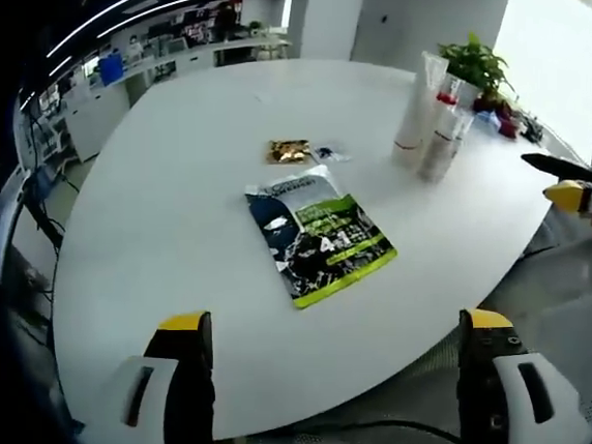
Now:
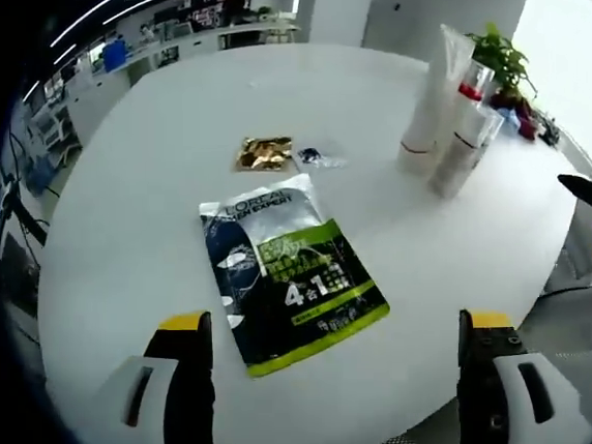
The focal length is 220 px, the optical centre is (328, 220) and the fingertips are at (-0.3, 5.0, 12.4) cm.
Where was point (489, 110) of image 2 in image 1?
[461, 112]
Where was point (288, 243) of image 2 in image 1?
[318, 210]
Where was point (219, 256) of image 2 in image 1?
[265, 221]
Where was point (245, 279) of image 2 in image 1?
[288, 235]
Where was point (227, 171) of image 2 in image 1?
[258, 164]
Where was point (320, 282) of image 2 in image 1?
[344, 235]
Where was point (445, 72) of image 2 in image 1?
[425, 85]
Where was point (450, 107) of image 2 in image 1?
[431, 111]
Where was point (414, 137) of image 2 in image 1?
[405, 136]
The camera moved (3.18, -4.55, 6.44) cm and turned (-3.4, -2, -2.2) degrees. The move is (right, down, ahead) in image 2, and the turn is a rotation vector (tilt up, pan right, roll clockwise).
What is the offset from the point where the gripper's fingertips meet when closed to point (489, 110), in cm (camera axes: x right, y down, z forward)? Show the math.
In image 1: (461, 112)
Lens distortion: large, but it mostly cancels out here
With the camera's turn undone = (461, 112) rotated by (3.4, 2, 2.2) degrees = (481, 98)
Parallax in y = 98 − 110 = -12 px
Pixels from centre = 98 − 220 = -122 px
Depth = (focal length × move down − pixels from centre × move ahead) ÷ parallax = (220 × (-4.55) − (-122) × 6.44) ÷ (-12) = (-1001 − (-785.68)) ÷ (-12) = -215.32 ÷ (-12) = 17.9 cm
Right of the camera ≈ 18.5 cm
Down from the camera ≈ -12.8 cm
Offset = (right, down, depth) − fingertips = (18.5, -12.8, 17.9) − (-0.3, 5.0, 12.4) = (18.8, -17.8, 5.5) cm
Between the fingers? no
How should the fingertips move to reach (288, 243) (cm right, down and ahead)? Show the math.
In image 1: (318, 210)
Lens distortion: small
With the camera's turn undone = (318, 210) rotated by (3.4, 2, 2.2) degrees = (326, 197)
Parallax in y = 197 − 243 = -46 px
Pixels from centre = 197 − 220 = -23 px
Depth = (focal length × move down − pixels from centre × move ahead) ÷ parallax = (220 × (-4.55) − (-23) × 6.44) ÷ (-46) = (-1001 − (-148.12)) ÷ (-46) = -852.88 ÷ (-46) = 18.5 cm
Right of the camera ≈ -3.5 cm
Down from the camera ≈ 2.0 cm
Offset = (right, down, depth) − fingertips = (-3.5, 2.0, 18.5) − (-0.3, 5.0, 12.4) = (-3.2, -3.0, 6.1) cm
Between the fingers? no
